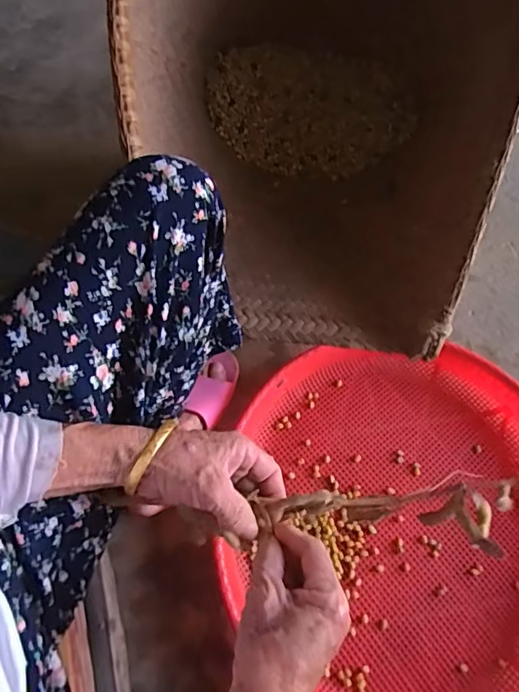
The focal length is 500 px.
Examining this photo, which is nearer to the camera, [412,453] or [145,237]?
[145,237]

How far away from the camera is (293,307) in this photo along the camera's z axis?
1.953ft

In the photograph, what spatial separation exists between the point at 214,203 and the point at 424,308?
27.4cm

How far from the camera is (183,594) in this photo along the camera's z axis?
64.7cm

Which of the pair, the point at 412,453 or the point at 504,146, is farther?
the point at 412,453

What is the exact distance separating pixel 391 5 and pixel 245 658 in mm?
702

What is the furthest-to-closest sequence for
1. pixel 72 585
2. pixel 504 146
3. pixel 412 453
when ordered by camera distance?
1. pixel 412 453
2. pixel 504 146
3. pixel 72 585

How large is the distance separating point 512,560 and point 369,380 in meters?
0.28

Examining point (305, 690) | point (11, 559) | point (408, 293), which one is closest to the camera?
point (305, 690)

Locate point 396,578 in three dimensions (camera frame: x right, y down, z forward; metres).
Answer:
(0.168, 0.278, 0.640)

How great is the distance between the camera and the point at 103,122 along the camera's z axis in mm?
893

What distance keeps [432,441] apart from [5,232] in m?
0.70

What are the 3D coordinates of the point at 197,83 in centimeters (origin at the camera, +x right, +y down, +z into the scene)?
(-8.5, -36.2, 66.0)

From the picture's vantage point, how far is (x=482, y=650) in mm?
616

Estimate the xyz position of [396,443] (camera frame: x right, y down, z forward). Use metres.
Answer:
(0.188, 0.130, 0.696)

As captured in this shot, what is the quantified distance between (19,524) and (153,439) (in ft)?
0.35

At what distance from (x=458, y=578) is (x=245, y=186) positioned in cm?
57.2

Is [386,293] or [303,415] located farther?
[303,415]

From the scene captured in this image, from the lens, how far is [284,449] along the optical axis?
2.284 feet

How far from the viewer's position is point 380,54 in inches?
25.56

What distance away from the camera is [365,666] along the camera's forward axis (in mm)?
613

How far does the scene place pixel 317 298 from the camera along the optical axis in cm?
60.5

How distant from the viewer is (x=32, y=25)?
1.02 m
